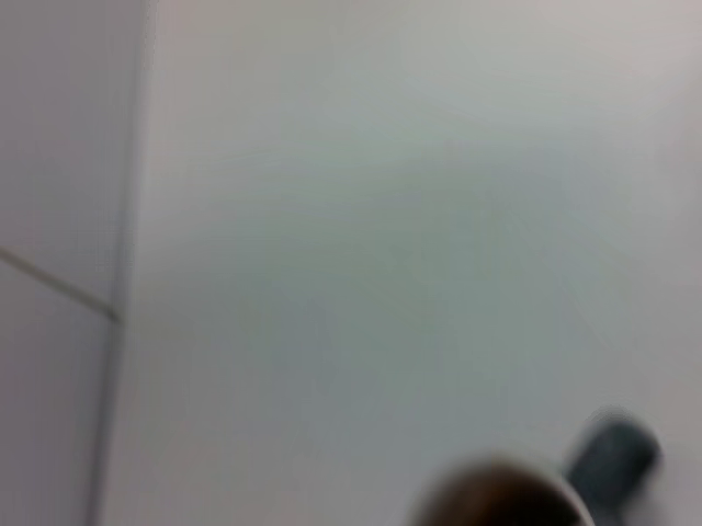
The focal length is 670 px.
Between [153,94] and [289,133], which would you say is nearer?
[289,133]

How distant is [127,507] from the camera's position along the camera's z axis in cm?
42.7

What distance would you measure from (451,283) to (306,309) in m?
0.096

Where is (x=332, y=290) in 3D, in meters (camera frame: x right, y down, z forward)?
(-0.007, 0.016, 0.417)

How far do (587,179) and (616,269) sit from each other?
56mm

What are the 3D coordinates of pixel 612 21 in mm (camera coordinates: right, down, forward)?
(157, -144, 395)

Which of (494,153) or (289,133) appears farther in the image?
(289,133)

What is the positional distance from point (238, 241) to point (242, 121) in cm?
10.3

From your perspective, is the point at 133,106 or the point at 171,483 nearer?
the point at 171,483

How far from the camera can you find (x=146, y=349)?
0.472 metres

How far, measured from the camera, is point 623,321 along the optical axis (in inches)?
12.95

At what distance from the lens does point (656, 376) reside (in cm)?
31.3

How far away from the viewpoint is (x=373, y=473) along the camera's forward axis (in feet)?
1.179

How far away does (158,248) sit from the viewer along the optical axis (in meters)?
0.504

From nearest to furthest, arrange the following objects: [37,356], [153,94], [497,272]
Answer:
1. [497,272]
2. [37,356]
3. [153,94]

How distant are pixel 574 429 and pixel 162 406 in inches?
10.32

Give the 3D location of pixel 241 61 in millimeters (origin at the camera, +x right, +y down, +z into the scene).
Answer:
(-81, -164, 538)

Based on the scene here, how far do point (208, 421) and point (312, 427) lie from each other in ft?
0.250

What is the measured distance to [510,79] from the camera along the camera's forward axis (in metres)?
0.413

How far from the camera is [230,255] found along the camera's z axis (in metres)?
0.468

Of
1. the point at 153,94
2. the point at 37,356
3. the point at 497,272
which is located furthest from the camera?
the point at 153,94

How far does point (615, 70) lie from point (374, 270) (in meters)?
0.178

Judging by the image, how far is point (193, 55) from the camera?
0.568 meters
